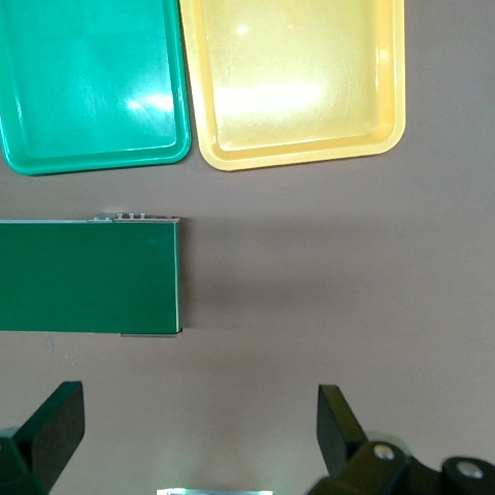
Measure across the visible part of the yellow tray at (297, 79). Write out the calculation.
Real size: about 26.9 cm
Edges: (191, 85), (404, 82)
Size in pixels = sqrt((404 - 191)^2 + (85 - 82)^2) = 213 px
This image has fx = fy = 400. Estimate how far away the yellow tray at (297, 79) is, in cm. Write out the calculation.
Distance = focal length * real size / size in pixels = 400 * 26.9 / 213 = 50.5 cm
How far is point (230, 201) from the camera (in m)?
0.558
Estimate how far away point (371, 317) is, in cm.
59.2
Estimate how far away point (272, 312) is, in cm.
59.5
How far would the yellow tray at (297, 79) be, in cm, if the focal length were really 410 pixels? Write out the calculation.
Distance = focal length * real size / size in pixels = 410 * 26.9 / 213 = 51.8 cm
